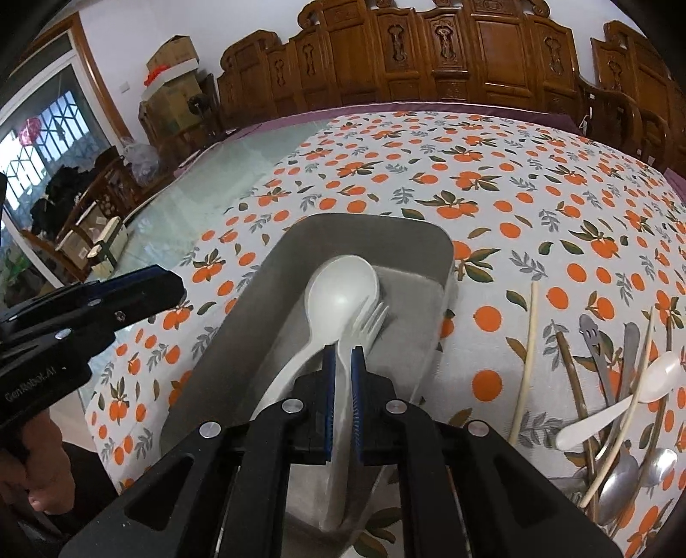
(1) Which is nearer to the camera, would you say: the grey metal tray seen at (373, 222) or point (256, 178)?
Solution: grey metal tray seen at (373, 222)
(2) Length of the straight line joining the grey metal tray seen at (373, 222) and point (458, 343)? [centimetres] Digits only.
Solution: 10.2
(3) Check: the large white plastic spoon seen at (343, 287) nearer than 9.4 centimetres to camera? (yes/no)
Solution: No.
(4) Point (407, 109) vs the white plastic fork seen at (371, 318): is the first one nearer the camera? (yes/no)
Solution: No.
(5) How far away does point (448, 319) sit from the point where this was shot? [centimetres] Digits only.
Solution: 17.6
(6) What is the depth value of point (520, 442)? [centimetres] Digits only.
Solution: 11.0
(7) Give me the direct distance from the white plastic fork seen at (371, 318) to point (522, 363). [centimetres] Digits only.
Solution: 10.9
